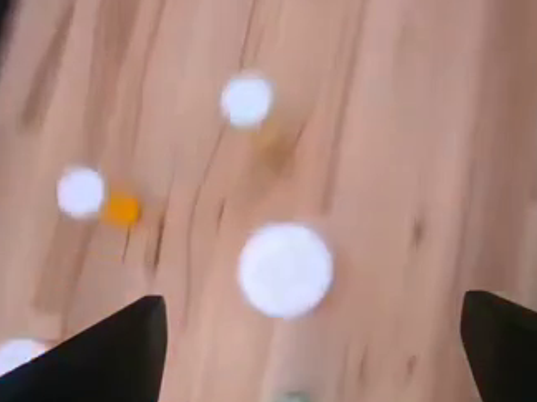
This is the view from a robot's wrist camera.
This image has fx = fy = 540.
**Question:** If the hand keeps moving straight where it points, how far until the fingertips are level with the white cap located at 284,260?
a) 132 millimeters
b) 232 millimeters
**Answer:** a

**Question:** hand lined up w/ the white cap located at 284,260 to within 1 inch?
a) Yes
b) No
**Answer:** b

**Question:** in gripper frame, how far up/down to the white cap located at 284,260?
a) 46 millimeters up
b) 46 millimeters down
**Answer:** b

